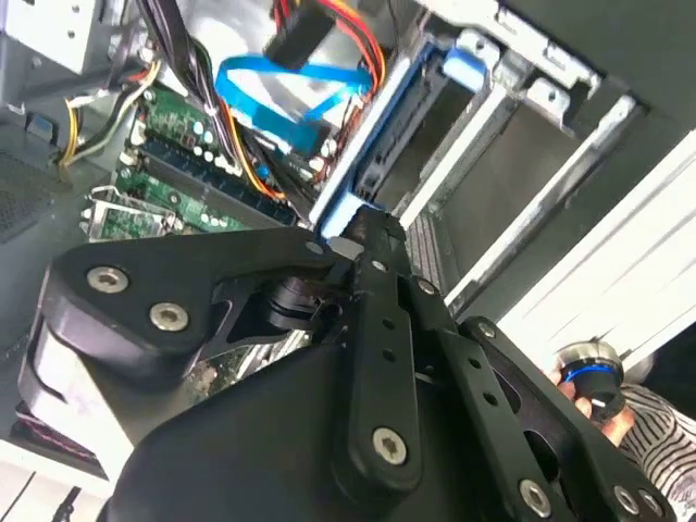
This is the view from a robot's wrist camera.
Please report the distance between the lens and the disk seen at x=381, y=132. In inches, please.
About 7.7 inches.
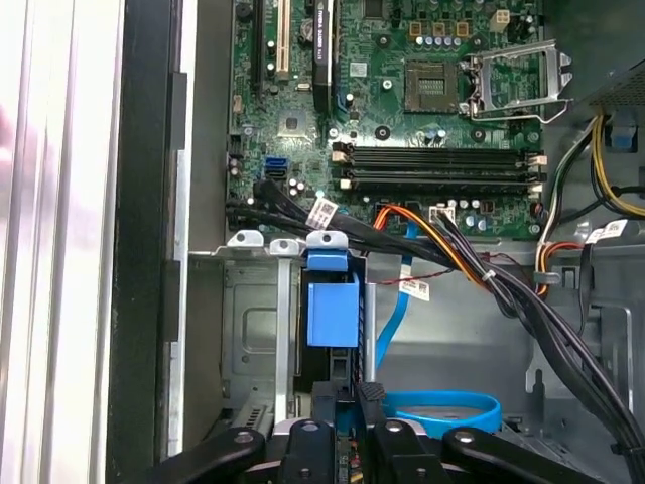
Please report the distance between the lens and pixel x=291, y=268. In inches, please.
About 6.9 inches.
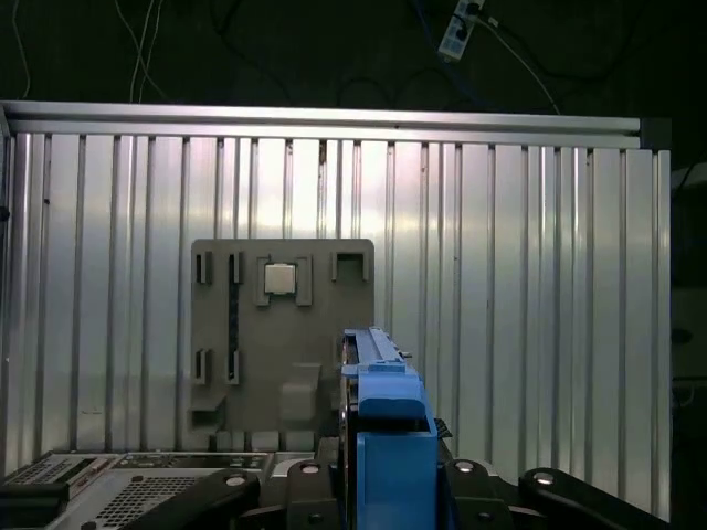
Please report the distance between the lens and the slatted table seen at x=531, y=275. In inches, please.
About 20.3 inches.
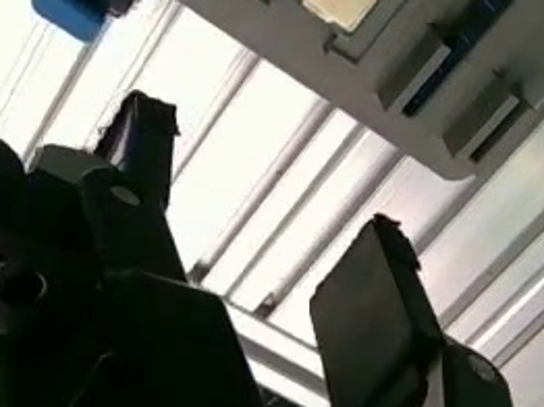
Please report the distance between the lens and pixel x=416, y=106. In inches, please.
About 13.2 inches.
